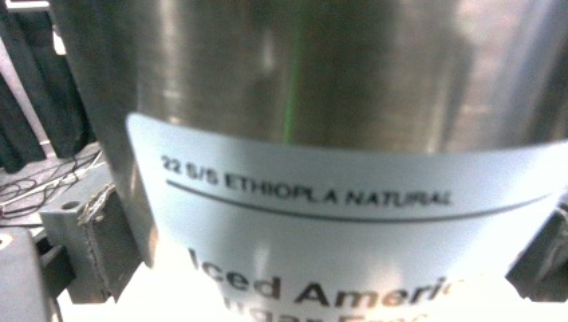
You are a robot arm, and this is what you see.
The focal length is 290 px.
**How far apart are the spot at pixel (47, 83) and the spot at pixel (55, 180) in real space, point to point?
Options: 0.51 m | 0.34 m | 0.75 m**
0.51 m

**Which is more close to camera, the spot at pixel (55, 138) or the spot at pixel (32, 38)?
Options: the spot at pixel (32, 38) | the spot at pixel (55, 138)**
the spot at pixel (32, 38)

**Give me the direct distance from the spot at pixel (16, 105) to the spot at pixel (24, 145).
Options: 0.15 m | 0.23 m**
0.23 m

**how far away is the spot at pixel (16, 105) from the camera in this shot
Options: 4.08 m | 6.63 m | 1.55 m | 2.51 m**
1.55 m

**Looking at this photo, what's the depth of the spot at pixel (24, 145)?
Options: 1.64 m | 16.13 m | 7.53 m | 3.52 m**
1.64 m

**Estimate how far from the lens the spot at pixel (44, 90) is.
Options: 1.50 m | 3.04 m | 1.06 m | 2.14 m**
1.50 m

